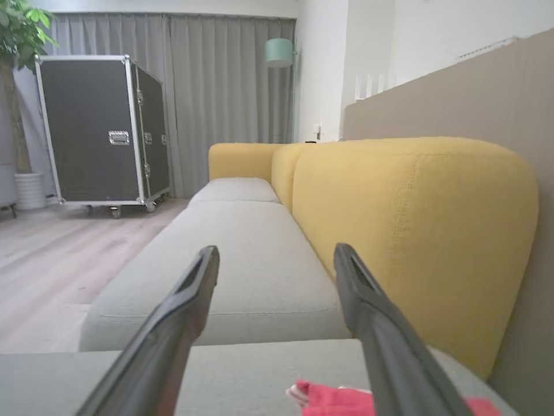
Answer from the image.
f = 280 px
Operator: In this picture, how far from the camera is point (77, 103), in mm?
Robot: 2268 mm
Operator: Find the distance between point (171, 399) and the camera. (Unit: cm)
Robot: 6.3 cm
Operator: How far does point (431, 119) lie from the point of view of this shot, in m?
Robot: 0.911 m
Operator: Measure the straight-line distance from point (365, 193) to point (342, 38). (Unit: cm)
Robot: 147.8 cm
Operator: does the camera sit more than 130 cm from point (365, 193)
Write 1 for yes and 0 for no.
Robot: 0
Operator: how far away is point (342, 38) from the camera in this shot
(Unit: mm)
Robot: 1728 mm
